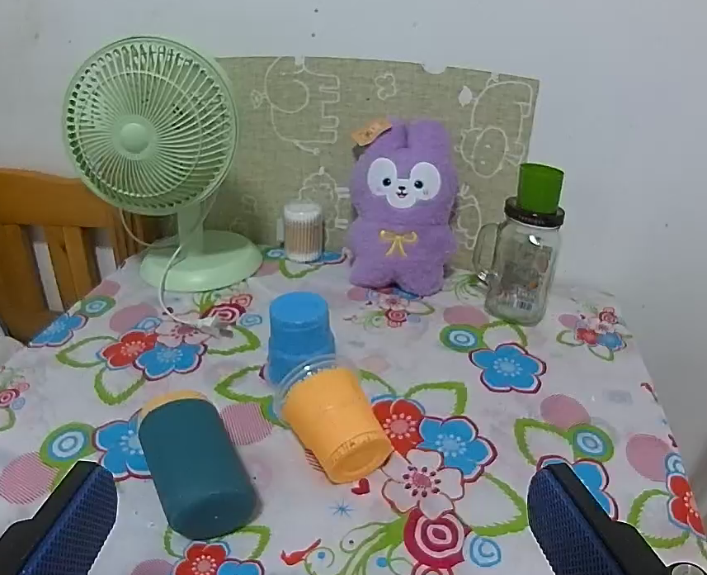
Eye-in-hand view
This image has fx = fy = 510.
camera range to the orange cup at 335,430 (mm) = 358
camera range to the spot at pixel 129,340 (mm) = 530
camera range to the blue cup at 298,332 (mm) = 435
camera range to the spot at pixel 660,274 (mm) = 678
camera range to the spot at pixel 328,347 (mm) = 459
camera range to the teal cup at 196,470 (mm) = 311
